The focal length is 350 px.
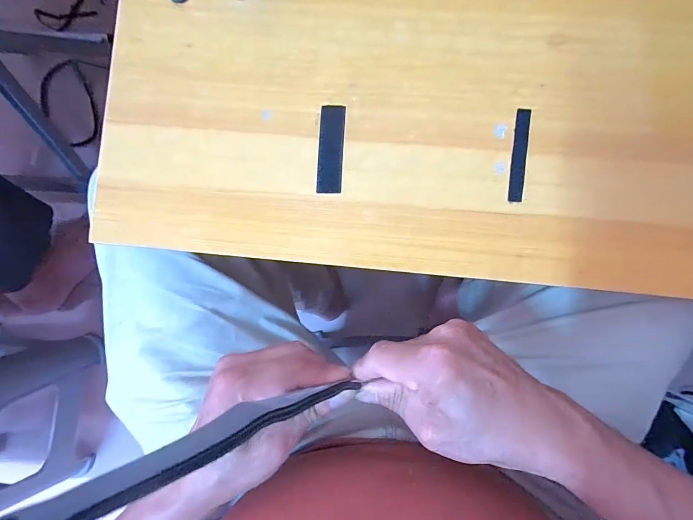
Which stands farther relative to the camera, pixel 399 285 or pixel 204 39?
pixel 399 285

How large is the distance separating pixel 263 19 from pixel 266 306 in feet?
0.868

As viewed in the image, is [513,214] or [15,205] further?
[15,205]

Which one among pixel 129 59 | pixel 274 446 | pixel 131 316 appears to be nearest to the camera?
pixel 274 446

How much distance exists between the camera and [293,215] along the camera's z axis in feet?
0.908

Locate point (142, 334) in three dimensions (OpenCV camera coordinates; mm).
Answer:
(-189, 69, 327)

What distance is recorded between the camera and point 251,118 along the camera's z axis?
0.285m

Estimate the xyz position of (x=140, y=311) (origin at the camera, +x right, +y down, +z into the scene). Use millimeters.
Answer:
(-192, 48, 330)

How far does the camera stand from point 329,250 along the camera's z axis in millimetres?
274

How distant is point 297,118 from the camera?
28.2 cm

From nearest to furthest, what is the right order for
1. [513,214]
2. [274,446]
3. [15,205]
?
[274,446] → [513,214] → [15,205]

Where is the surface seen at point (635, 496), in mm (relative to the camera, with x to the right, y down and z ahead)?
(159, 130, 195)

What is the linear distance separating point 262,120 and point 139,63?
11.5cm

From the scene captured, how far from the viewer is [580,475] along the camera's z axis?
0.650 feet

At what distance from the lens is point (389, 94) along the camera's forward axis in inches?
10.97

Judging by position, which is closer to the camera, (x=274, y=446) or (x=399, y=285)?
(x=274, y=446)

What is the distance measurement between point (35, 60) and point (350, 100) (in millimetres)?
891

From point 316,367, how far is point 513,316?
225 mm

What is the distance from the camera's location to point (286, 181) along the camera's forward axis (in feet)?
0.913

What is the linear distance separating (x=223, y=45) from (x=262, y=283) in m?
0.236

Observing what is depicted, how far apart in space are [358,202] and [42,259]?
85.7 centimetres

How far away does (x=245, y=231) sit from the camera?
27.7 centimetres

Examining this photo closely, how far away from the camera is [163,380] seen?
1.031ft
